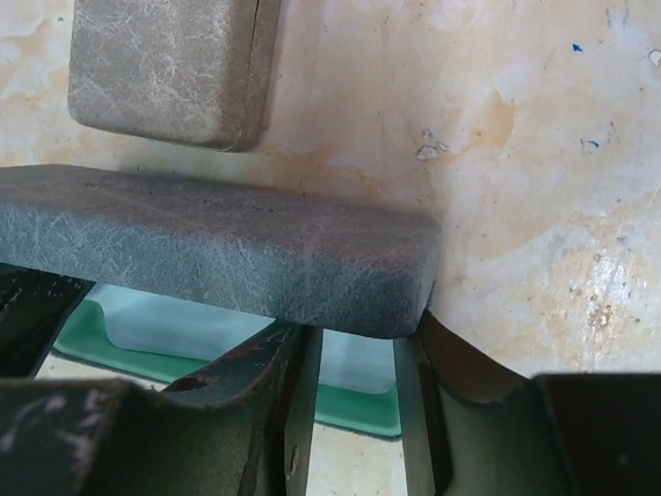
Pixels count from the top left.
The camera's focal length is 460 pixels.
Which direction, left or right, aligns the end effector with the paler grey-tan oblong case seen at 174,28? left
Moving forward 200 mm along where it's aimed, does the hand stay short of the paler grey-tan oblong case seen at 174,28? no
